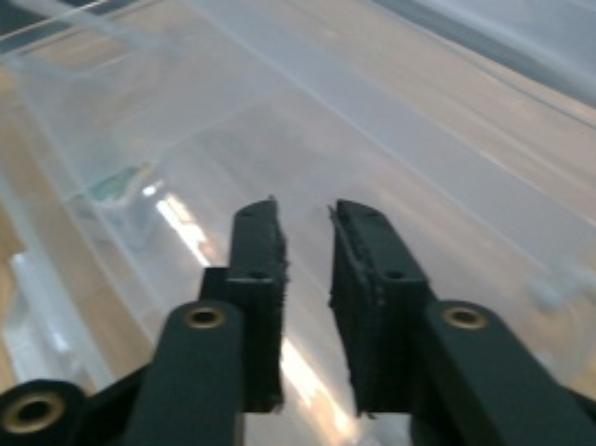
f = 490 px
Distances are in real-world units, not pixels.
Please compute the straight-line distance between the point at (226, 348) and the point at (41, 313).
Approx. 7.4 in
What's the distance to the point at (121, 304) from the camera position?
Approx. 12.2 in
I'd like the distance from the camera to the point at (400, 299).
Approx. 3.1 in
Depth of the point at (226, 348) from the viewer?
Approx. 2.5 in
